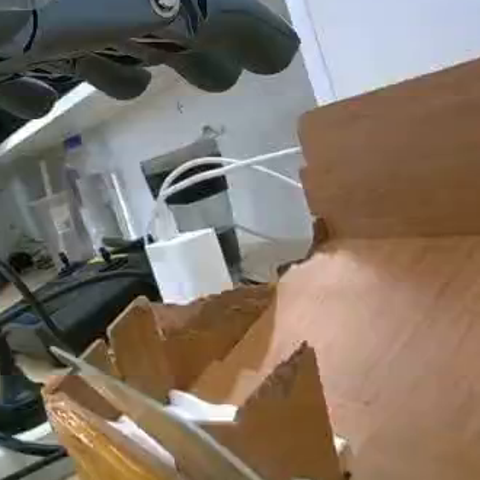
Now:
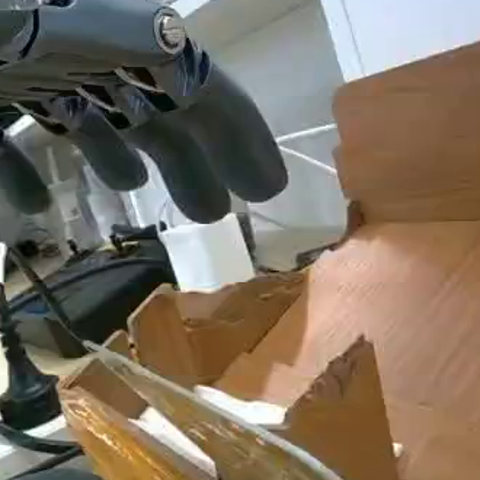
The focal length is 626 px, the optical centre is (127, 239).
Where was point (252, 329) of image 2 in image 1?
[223, 338]
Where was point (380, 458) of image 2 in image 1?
[322, 451]
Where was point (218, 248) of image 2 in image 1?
[198, 261]
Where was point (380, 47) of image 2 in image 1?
[351, 70]
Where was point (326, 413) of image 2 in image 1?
[271, 411]
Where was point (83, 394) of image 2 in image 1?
[64, 398]
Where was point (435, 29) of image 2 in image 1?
[404, 53]
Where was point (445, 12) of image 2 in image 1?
[413, 37]
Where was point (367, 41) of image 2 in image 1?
[338, 65]
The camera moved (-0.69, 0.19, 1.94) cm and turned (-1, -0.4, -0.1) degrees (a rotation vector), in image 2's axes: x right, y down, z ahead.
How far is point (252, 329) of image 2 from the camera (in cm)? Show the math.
Match in image 1: (223, 338)
Lens distortion: small
Corrected for the turn = (223, 338) rotated by (1, 0.4, 0.1) degrees = (227, 327)
Shift in x = 227 - 252 = -25 px
Pixels from centre = 227 - 127 = 100 px
Depth = (focal length * move right - pixels from centre * move ahead) / shift = (626 * (-0.69) - 100 * 1.94) / (-25) = (-431.94 - 194) / (-25) = -625.94 / (-25) = 25.0 cm
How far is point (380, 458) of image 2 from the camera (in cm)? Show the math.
Match in image 1: (322, 451)
Lens distortion: small
Corrected for the turn = (322, 451) rotated by (1, 0.4, 0.1) degrees = (325, 440)
Shift in x = 325 - 380 = -55 px
Pixels from centre = 325 - 127 = 198 px
Depth = (focal length * move right - pixels from centre * move ahead) / shift = (626 * (-0.69) - 198 * 1.94) / (-55) = (-431.94 - 384.12) / (-55) = -816.06 / (-55) = 14.8 cm
